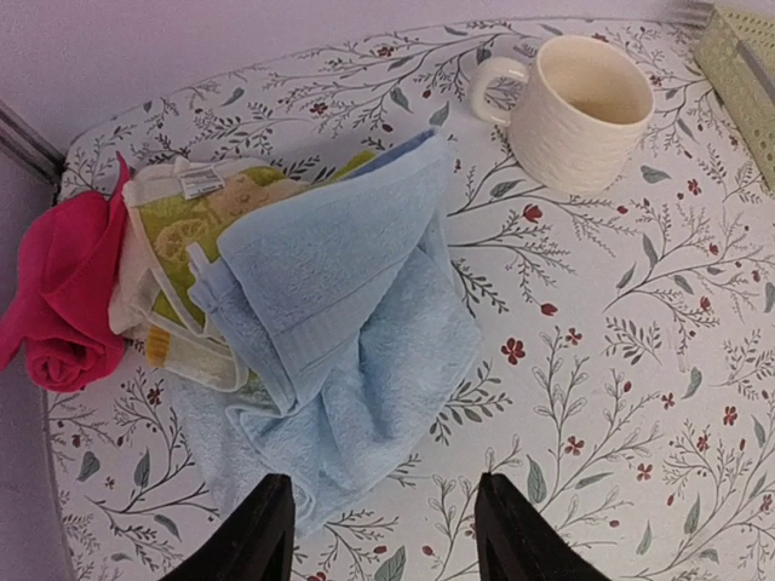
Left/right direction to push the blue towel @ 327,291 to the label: left.
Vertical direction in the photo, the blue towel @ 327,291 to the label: up.
